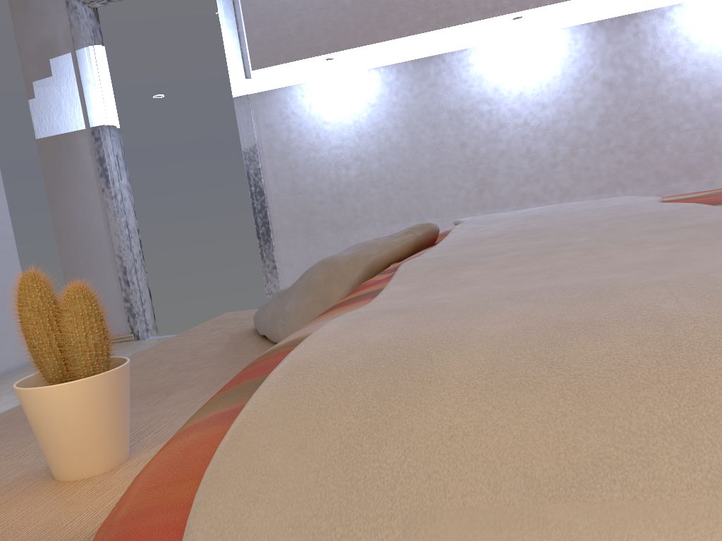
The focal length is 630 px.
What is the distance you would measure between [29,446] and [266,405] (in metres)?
0.78

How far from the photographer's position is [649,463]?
284 millimetres

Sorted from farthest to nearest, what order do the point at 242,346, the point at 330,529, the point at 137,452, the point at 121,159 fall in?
the point at 121,159 → the point at 242,346 → the point at 137,452 → the point at 330,529

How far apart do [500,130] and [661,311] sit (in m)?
2.94

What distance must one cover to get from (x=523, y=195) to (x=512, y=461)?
303 cm

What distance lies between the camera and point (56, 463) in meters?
0.80

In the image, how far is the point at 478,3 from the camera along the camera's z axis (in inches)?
115

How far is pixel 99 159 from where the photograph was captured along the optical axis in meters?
3.73

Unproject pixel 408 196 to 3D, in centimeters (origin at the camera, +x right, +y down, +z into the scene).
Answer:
(25, -40, 334)

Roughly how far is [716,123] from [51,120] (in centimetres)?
365

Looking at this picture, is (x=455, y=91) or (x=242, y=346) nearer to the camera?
(x=242, y=346)

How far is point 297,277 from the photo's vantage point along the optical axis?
3.55 meters

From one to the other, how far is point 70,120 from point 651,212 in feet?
11.7

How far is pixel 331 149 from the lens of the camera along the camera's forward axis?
3.40 meters

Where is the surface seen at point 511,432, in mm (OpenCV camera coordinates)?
(76, 81, 314)

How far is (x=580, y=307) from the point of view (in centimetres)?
41

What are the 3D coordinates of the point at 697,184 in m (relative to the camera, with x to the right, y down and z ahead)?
(1.62, -0.41, 3.00)

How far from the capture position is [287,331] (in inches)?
54.5

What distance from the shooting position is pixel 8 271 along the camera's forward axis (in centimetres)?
348

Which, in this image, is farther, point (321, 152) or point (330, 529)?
point (321, 152)

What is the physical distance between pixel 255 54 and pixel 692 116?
2157 mm

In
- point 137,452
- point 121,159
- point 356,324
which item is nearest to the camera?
point 356,324

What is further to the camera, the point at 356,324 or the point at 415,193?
the point at 415,193
